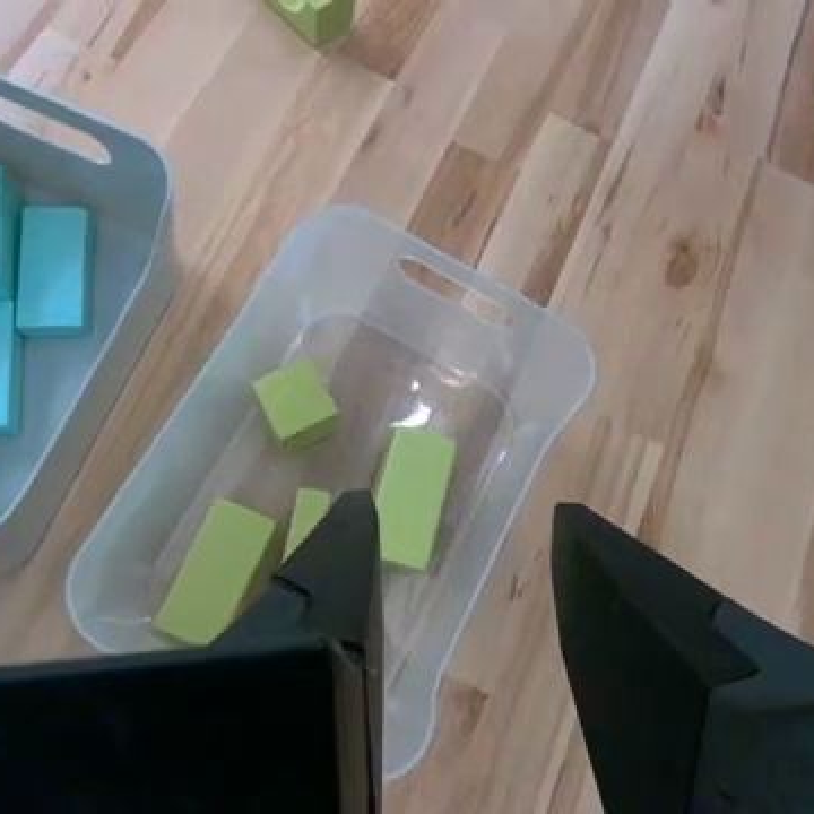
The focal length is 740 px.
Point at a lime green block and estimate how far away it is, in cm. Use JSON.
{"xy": [419, 464], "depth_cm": 33.3}
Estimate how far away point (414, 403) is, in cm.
37.7
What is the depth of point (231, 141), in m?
0.397
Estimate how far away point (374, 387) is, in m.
0.375
